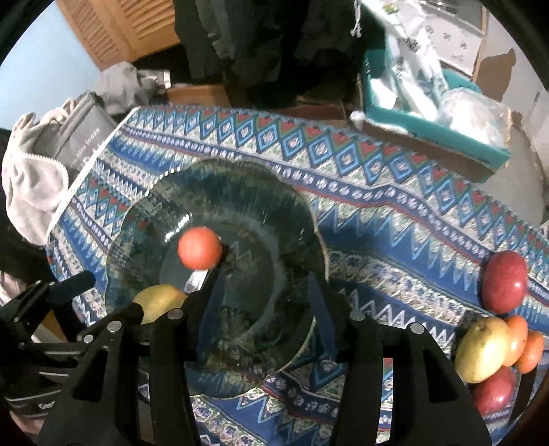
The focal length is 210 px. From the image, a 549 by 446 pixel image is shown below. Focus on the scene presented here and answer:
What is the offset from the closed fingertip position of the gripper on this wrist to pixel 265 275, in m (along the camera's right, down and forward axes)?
(-0.001, 0.017, 0.078)

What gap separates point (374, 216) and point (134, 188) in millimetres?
356

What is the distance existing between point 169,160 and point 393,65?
0.454 meters

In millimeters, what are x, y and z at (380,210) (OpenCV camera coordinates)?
(109, -11, 180)

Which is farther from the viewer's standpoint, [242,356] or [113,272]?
[113,272]

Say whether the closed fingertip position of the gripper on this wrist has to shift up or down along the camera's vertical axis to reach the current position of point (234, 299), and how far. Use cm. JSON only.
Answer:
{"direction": "down", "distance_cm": 4.3}

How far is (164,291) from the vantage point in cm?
17.6

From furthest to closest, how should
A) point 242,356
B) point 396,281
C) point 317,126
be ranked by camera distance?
1. point 317,126
2. point 242,356
3. point 396,281

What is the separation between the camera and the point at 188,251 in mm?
198

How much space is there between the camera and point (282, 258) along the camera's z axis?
7.93 inches

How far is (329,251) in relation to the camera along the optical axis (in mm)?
198

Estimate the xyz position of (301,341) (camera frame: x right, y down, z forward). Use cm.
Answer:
(2.5, 8.3, 12.9)

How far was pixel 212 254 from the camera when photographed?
20.5 cm

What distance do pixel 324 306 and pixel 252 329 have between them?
0.132 metres

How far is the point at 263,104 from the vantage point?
68.8 cm

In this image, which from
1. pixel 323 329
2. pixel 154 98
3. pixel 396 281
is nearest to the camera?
pixel 323 329

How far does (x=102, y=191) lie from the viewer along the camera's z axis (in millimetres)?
316

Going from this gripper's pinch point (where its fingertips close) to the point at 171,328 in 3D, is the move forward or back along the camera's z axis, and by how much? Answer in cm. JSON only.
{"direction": "back", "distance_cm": 6.4}

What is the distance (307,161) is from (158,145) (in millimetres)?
266

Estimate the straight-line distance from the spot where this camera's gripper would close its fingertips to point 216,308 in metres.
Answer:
0.045

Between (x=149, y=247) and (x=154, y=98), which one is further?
(x=154, y=98)

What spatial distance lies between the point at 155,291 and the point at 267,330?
11.2 centimetres

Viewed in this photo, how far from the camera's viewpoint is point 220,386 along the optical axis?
0.529 feet

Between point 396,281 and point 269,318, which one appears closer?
point 396,281

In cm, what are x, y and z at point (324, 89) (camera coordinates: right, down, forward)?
(19.2, -43.5, 57.5)

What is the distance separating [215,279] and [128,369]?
0.208 feet

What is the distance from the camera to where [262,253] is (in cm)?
21.7
